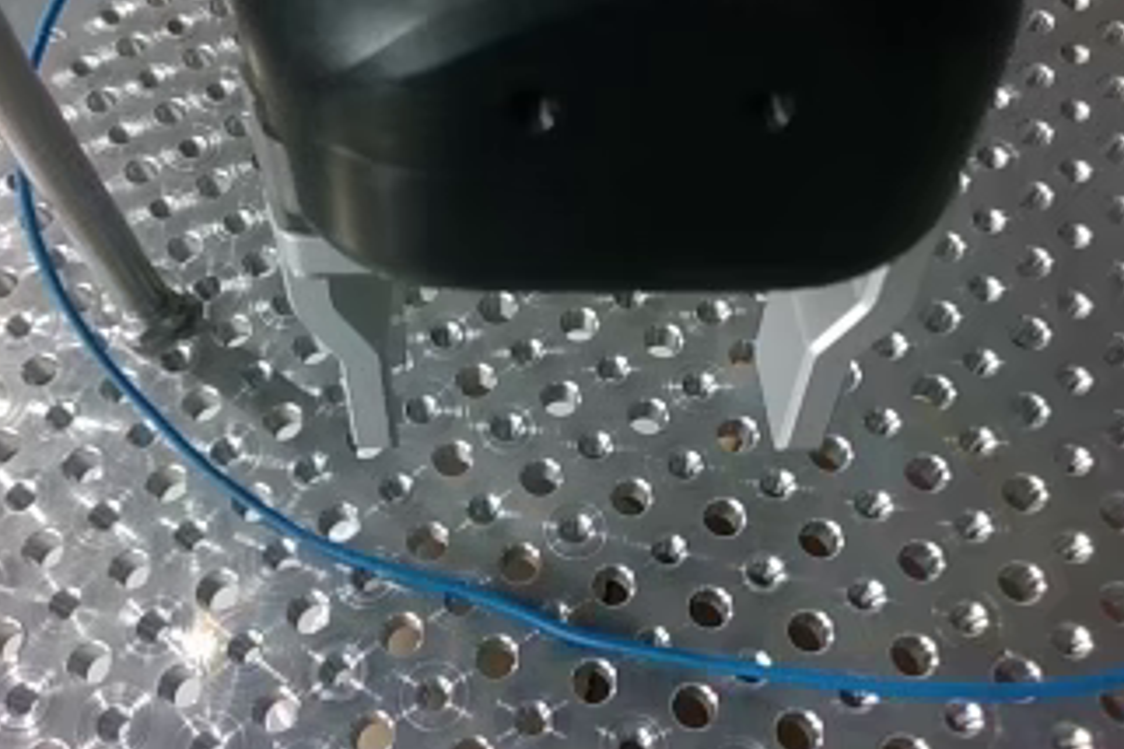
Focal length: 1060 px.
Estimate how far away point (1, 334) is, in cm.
25.5
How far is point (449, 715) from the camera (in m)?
0.209
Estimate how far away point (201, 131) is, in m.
0.281
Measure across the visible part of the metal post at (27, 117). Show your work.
Physical size ~ 1.1 cm
Edges: (0, 136), (49, 103)
Apparent size = sqrt((49 - 0)**2 + (136 - 103)**2) = 59 px
